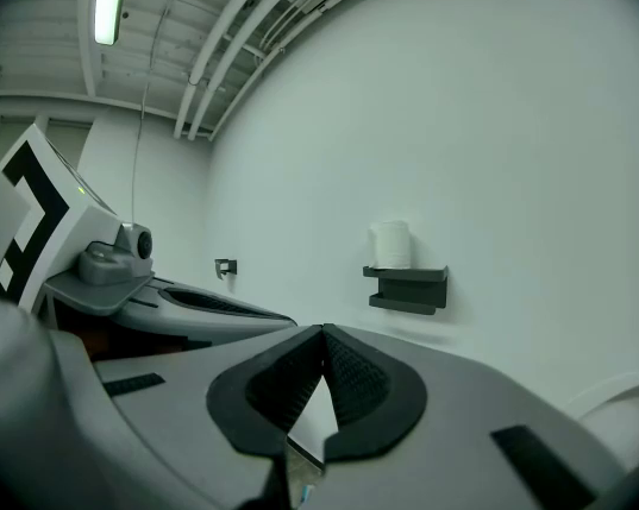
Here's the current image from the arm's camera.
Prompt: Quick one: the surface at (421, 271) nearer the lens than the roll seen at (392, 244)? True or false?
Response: true

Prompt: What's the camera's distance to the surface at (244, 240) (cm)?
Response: 106.6

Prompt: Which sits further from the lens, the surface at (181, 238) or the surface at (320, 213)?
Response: surface at (181, 238)

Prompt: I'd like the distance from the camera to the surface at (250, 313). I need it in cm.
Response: 12.4

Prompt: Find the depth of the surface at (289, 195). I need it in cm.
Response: 74.9

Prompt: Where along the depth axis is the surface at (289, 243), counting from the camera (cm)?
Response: 74.7

